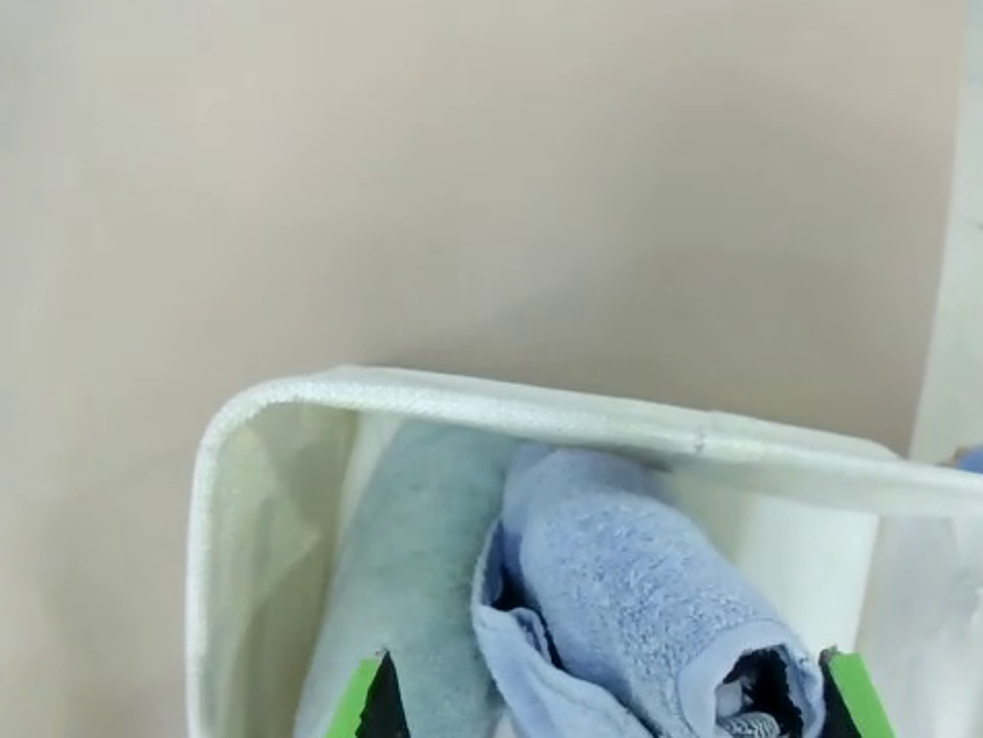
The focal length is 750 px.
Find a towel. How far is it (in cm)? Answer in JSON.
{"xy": [428, 509], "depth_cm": 27.5}
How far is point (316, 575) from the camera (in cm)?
30.6
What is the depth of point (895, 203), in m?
0.33
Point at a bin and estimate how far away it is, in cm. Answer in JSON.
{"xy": [936, 571], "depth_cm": 29.9}
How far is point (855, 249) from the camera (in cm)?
33.0
